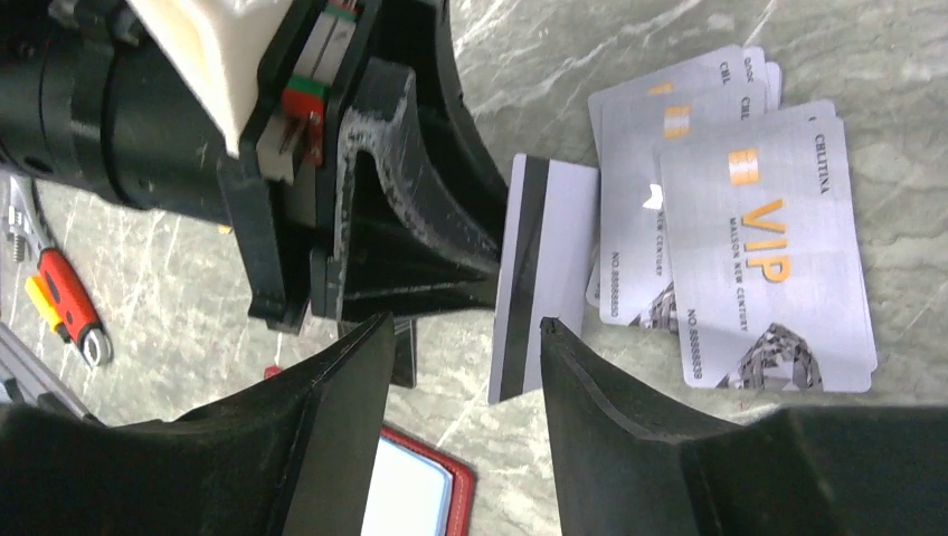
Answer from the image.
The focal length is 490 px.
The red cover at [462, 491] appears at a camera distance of 23.3 cm.
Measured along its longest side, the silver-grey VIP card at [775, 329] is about 8.6 cm.
